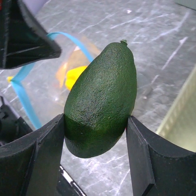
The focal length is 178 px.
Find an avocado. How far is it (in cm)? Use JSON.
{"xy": [100, 94], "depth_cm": 13.0}
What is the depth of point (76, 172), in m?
0.42
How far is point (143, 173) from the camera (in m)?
0.09
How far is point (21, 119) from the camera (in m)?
0.52
